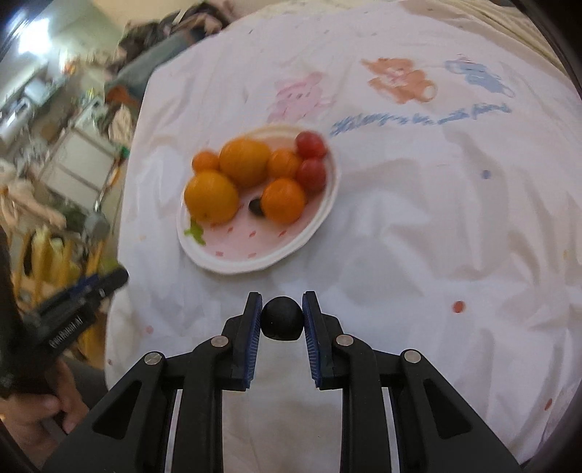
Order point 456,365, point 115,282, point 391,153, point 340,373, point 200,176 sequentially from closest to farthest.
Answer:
point 340,373 < point 456,365 < point 115,282 < point 391,153 < point 200,176

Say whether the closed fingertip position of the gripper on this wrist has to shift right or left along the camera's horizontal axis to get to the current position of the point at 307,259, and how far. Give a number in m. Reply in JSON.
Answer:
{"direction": "right", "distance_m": 0.022}

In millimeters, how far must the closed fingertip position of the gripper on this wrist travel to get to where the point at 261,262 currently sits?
74

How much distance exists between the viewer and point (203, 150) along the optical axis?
0.840 feet

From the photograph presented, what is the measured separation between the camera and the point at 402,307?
149 mm

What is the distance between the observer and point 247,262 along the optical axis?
0.686 ft

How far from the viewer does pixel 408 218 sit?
170mm

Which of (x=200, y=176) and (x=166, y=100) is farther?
(x=166, y=100)

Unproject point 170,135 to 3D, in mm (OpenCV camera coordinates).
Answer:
(-215, -204, 357)

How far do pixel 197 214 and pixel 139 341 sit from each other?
177 mm

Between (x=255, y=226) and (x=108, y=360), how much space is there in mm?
305

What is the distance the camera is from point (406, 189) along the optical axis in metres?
0.180

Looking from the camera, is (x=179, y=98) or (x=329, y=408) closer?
(x=329, y=408)

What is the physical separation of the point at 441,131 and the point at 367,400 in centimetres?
27.2

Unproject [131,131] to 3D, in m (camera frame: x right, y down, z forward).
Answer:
(-0.561, -0.412, 0.620)

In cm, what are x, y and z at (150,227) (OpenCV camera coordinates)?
(-18.8, -2.1, 28.0)

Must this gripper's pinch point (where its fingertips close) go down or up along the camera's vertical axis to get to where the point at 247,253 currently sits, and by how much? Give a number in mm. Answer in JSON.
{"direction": "up", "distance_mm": 25}

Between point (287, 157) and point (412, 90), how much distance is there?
0.214 meters

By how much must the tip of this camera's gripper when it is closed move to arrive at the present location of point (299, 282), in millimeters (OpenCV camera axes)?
(15, 0, 70)

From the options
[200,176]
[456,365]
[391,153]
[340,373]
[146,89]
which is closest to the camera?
[340,373]

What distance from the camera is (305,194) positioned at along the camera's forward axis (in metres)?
0.213

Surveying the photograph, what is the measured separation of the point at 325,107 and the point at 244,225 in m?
0.197

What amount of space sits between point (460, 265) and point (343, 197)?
12.8cm

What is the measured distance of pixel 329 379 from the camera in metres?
0.067

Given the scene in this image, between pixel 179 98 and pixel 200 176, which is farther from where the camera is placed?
pixel 179 98

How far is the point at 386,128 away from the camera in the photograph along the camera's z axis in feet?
0.673

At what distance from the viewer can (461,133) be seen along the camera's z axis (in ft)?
0.563
